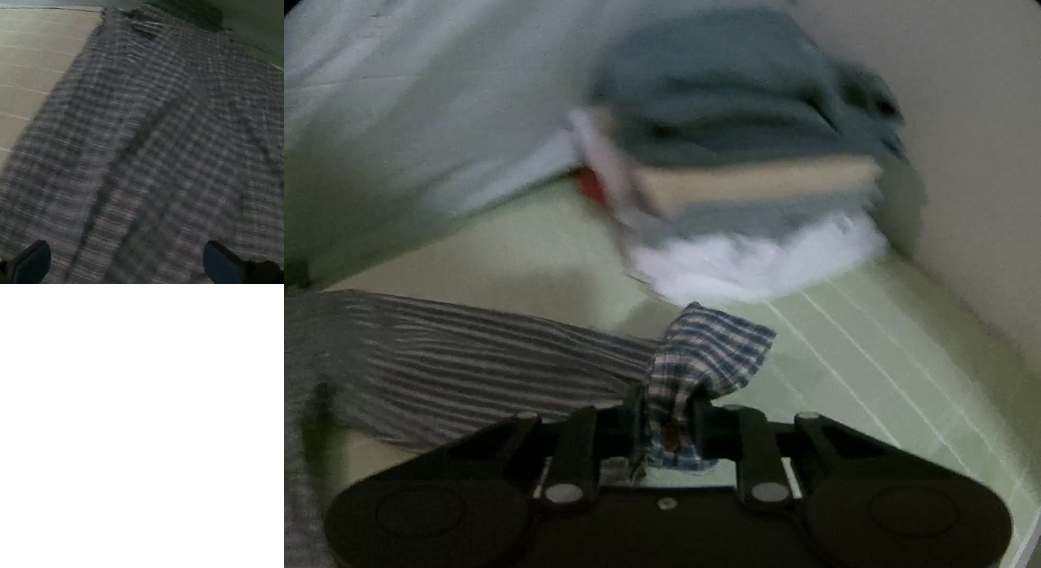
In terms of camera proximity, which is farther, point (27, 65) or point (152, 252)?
point (27, 65)

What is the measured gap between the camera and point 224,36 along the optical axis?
0.45 metres

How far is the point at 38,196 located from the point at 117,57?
18.7 cm

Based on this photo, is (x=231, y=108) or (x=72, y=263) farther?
(x=231, y=108)

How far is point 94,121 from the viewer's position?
26.7 centimetres

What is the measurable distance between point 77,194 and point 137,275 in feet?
0.26

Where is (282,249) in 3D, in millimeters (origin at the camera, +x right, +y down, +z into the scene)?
(130, 95, 227)

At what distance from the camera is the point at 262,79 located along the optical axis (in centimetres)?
40.2

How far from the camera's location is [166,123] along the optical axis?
0.27 metres

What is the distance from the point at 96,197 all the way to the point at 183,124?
0.378 ft

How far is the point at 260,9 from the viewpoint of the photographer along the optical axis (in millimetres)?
428

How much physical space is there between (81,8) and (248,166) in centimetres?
41.2

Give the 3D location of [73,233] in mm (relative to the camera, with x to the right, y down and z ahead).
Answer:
(-49, 65, 194)

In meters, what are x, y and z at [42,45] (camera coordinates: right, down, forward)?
(-0.144, -0.145, 0.391)

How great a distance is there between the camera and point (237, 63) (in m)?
0.41

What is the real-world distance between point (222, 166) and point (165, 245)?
0.311ft

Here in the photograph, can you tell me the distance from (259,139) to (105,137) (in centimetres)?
17.3

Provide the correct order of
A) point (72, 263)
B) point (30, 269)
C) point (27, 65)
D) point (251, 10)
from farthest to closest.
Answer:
1. point (251, 10)
2. point (27, 65)
3. point (72, 263)
4. point (30, 269)

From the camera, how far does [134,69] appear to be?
0.991 feet

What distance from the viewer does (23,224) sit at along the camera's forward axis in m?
0.20

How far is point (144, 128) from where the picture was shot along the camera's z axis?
0.26 metres

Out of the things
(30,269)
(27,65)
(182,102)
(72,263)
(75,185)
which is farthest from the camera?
(27,65)

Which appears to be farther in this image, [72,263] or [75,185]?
[75,185]
